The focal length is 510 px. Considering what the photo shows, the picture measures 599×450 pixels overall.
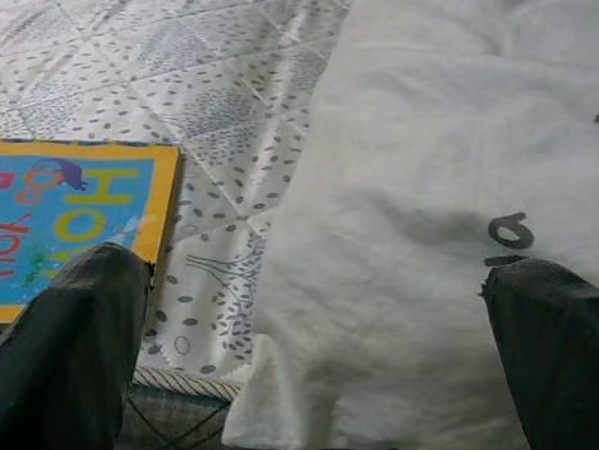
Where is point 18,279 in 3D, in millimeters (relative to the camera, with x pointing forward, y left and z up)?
(301, 169, -33)

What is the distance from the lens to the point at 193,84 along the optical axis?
0.480 metres

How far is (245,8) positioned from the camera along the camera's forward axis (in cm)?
60.0

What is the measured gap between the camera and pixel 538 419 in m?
0.085

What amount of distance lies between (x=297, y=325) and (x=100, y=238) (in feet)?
0.523

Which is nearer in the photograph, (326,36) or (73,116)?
(73,116)

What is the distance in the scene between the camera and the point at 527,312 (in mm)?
86

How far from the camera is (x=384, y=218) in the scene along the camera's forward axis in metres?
0.216

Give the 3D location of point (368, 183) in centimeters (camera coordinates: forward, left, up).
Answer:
(22.5, -2.9, 1.7)

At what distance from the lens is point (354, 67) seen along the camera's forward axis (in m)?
0.283

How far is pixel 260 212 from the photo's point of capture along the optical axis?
1.226 ft

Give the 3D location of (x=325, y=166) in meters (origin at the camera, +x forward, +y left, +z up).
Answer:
(0.254, -0.012, 0.028)

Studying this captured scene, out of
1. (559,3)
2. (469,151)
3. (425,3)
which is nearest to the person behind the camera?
(469,151)

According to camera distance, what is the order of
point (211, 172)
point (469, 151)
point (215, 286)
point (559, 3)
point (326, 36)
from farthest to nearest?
point (326, 36) > point (211, 172) > point (215, 286) > point (559, 3) > point (469, 151)

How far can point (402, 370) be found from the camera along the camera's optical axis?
0.214m

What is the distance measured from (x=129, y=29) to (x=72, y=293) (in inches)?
21.22

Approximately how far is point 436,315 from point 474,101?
89 mm

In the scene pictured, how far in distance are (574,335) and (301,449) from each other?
205 mm

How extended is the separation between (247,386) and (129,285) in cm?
18.3

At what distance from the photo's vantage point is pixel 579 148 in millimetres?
186

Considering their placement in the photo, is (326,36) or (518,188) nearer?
(518,188)
